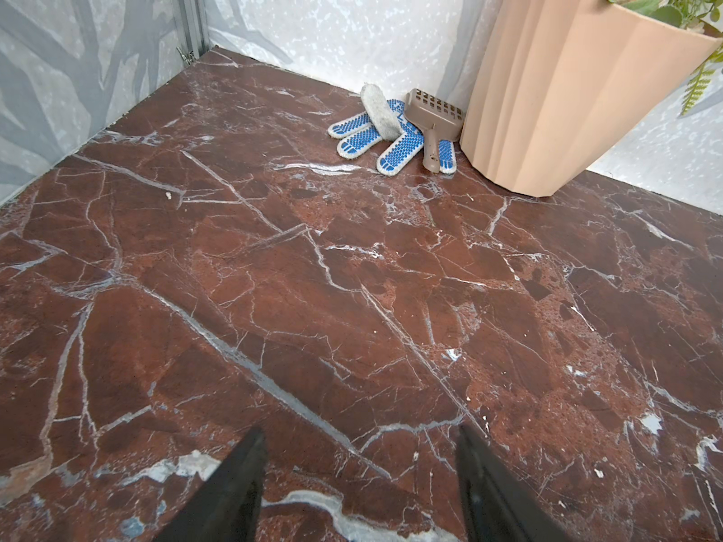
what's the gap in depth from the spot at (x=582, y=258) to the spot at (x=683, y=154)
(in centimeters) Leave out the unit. 12.6
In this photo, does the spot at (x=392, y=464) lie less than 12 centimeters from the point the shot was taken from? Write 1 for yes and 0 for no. 0
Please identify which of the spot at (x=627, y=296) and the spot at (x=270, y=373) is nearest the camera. spot at (x=270, y=373)
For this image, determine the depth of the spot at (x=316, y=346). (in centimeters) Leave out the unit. 22.7
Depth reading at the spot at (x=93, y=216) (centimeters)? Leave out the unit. 24.7
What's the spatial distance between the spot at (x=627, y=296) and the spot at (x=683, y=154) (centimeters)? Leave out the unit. 32.7
